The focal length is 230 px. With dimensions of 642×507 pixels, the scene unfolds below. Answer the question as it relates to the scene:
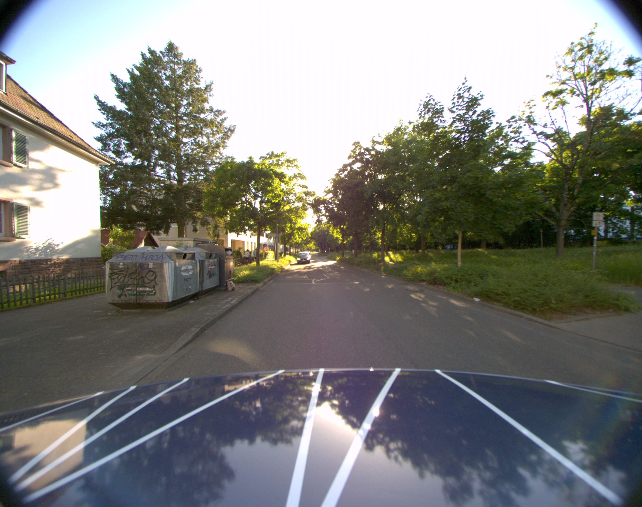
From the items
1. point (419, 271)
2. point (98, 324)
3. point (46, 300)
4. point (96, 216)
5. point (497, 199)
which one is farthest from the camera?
point (96, 216)

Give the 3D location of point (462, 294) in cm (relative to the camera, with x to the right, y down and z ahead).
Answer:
(481, 133, 775)

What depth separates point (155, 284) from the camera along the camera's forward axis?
5.31m

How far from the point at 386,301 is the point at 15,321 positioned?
377 inches

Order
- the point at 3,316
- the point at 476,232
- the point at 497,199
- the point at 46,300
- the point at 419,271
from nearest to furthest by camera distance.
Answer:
the point at 3,316, the point at 46,300, the point at 497,199, the point at 476,232, the point at 419,271

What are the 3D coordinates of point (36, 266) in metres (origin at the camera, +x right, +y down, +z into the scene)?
(-11.86, 0.42, 9.34)

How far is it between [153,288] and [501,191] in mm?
11207

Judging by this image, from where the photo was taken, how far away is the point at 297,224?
37.2m

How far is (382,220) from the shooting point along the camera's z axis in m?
20.0

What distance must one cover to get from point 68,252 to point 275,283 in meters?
9.88

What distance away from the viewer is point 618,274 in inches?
329

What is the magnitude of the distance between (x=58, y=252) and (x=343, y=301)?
13.2 metres

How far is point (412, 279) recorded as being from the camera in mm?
10774

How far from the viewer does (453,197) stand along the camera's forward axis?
8.40 metres

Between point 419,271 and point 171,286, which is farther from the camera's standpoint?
point 419,271

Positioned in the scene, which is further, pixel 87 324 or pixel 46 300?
pixel 46 300

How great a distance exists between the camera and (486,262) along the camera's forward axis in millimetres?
15728

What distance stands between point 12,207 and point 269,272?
10.8 metres

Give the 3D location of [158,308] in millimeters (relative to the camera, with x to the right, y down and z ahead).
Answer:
(-3886, 1248, 5336)

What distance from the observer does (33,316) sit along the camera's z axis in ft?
18.5

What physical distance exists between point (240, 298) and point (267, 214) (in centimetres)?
1278

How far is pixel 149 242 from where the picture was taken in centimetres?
2169
